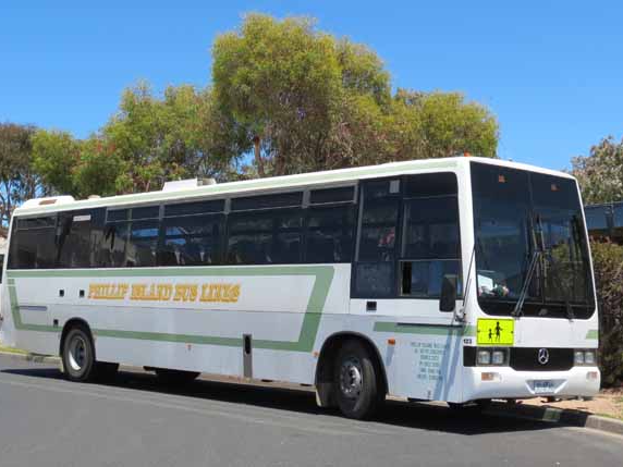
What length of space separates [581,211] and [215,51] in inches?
531

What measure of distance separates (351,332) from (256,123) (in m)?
12.3

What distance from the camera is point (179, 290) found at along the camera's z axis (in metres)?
15.0

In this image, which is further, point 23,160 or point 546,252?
point 23,160

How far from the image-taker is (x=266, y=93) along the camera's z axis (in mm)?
22874

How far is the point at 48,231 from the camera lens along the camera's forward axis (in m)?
18.0

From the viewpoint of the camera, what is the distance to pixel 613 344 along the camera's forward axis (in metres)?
14.7

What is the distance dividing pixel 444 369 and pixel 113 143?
25544 millimetres

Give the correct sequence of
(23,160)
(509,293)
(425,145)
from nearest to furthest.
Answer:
(509,293) → (425,145) → (23,160)

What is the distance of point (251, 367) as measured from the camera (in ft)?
44.9

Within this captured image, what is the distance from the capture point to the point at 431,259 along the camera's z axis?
1123 centimetres

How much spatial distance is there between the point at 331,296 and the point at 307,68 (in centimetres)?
1128

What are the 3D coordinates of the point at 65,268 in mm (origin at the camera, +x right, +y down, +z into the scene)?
(-4565, 648, 17429)

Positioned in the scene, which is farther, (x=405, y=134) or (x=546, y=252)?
(x=405, y=134)

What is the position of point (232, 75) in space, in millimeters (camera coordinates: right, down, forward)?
(-1960, -3921, 23228)

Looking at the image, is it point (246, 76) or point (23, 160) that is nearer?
point (246, 76)

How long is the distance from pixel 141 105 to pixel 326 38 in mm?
12838

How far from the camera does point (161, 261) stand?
15389 millimetres

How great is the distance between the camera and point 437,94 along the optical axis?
32.1 m

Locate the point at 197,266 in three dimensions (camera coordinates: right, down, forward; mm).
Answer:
(-1786, 513, 14694)

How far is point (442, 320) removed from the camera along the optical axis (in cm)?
1097

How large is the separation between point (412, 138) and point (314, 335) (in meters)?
15.5

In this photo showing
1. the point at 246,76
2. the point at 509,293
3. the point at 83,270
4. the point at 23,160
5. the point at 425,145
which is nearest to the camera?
the point at 509,293
